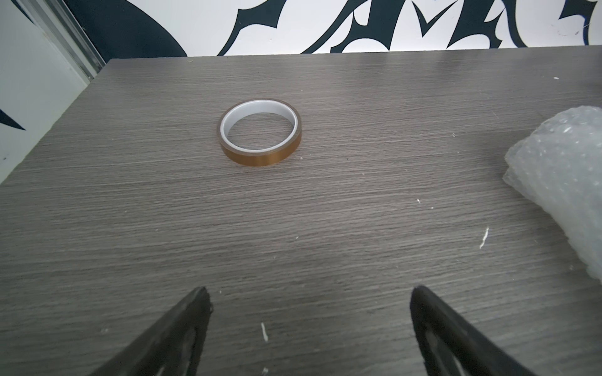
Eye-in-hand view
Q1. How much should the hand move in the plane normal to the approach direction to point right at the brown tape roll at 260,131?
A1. 2.1 in left; 1.0 in up

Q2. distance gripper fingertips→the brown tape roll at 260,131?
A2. 7.6 in

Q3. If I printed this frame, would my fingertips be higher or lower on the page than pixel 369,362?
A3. higher

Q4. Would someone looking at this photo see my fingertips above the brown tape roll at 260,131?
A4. no

